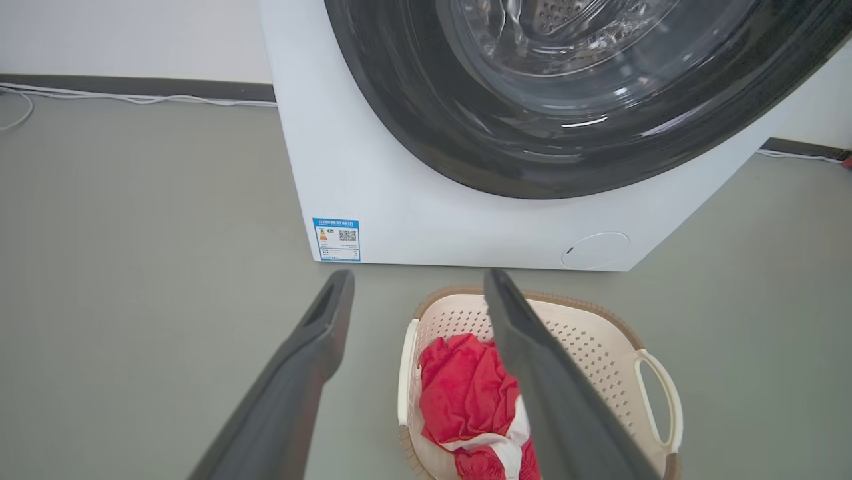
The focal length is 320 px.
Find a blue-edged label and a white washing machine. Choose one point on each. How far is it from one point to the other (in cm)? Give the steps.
Blue-edged label: pixel (338, 234), depth ≈ 48.9 cm
White washing machine: pixel (519, 131), depth ≈ 34.3 cm
Offset in the image plane ≈ 25.6 cm
Depth offset = 48.9 - 34.3 = 14.6 cm
Distance = √(offset in the image plane² + depth offset²) = √(25.6² + 14.6²) = 29.5 cm
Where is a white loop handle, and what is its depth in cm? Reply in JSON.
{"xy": [675, 409], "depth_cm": 32.7}
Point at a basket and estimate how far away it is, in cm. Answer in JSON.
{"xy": [602, 344], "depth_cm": 42.6}
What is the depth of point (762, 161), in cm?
95.8
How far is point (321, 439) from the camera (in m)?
0.413
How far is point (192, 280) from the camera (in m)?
0.530
